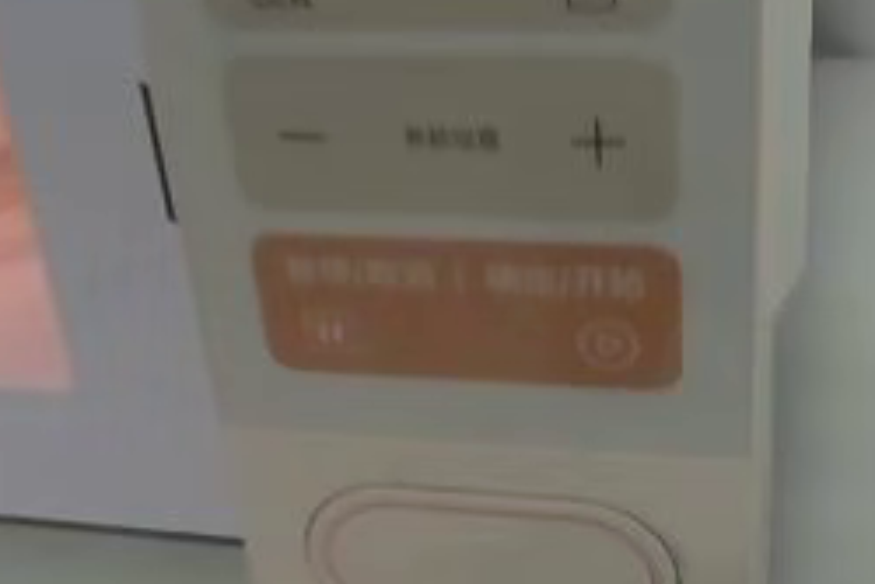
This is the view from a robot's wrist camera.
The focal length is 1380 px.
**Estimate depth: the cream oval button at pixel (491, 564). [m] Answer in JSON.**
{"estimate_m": 0.210}

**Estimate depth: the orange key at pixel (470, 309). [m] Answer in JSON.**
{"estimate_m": 0.188}

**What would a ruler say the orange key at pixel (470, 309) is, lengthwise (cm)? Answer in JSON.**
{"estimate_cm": 5.9}

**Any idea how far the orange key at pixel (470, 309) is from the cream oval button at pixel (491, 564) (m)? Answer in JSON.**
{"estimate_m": 0.046}

